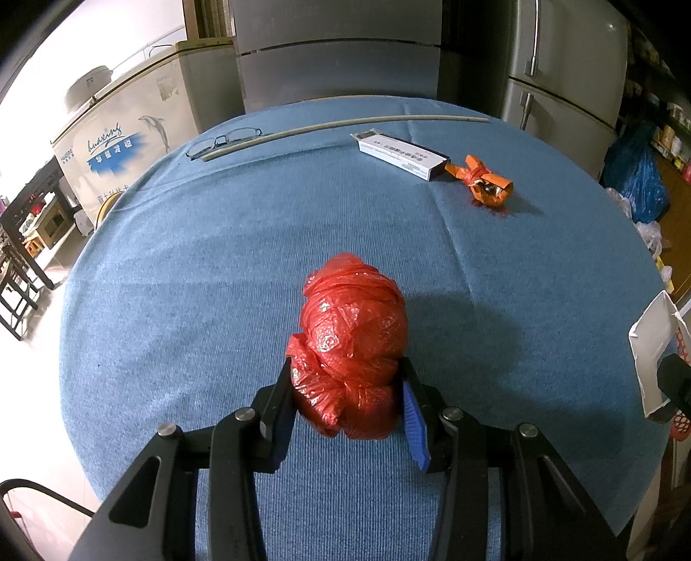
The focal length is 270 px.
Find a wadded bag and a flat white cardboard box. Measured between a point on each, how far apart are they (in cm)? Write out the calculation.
Wadded bag: at (352, 345), depth ≈ 9.7 cm
Flat white cardboard box: at (400, 154), depth ≈ 25.4 cm
Difference in the image plane ≈ 18.0 cm
Depth difference = 25.4 - 9.7 = 15.7 cm
Distance = √(difference in the image plane² + depth difference²) = √(18.0² + 15.7²) = 23.9 cm
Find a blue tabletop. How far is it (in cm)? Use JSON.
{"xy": [216, 259], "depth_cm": 19.3}
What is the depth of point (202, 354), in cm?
14.5
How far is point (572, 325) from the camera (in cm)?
14.3
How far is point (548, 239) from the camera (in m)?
0.197
